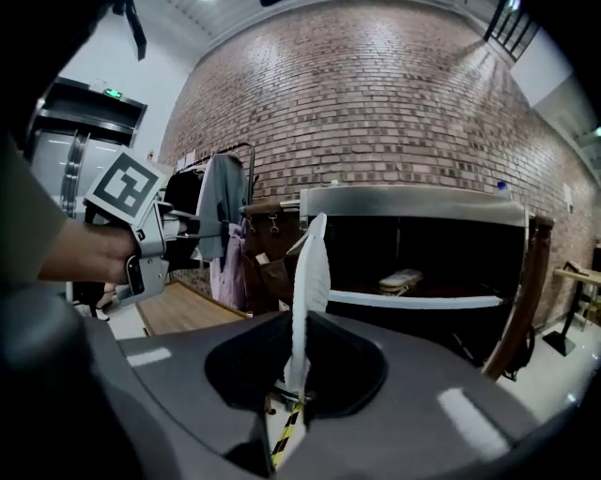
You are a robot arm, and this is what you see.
Give a pixel on the white-edged cart shelf, and its distance along the optical axis in inches.
=> column 423, row 302, 12.0 inches
